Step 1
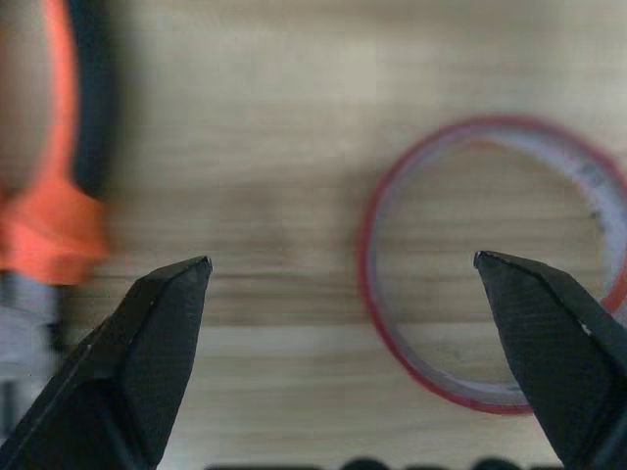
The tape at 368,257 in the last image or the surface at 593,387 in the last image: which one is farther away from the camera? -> The tape at 368,257 in the last image
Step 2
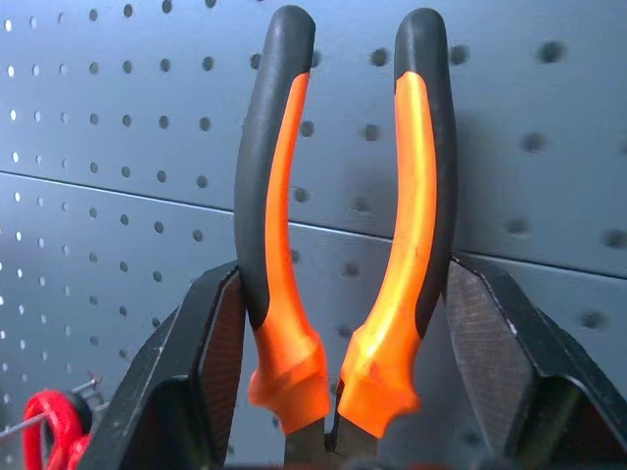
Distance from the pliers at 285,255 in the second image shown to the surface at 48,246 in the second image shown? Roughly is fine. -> 0.21 m
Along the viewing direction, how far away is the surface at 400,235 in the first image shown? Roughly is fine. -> 0.12 m
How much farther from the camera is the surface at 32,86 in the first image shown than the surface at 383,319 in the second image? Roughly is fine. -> 0.02 m
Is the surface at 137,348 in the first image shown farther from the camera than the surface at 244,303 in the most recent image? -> No
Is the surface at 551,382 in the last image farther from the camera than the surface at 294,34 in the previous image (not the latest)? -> No
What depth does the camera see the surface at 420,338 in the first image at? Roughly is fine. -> 0.12 m
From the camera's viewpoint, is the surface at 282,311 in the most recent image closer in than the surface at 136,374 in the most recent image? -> No
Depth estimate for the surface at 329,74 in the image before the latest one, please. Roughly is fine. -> 0.12 m
